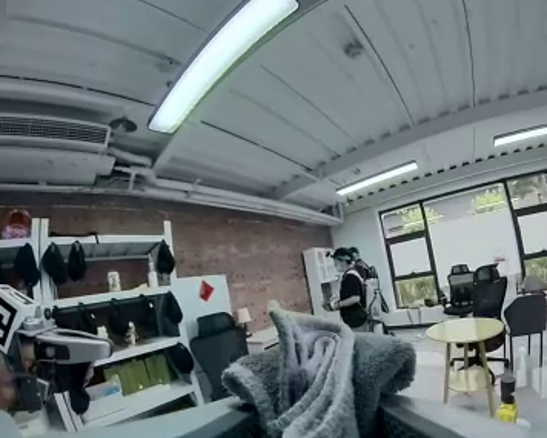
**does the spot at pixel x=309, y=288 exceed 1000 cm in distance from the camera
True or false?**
false

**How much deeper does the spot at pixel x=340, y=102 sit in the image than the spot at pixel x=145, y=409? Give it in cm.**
about 92 cm

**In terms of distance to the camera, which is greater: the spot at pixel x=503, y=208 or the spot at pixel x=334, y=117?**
the spot at pixel x=503, y=208

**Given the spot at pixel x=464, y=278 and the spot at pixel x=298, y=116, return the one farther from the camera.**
the spot at pixel x=464, y=278

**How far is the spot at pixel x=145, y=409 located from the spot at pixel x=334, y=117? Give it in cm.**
about 326 cm

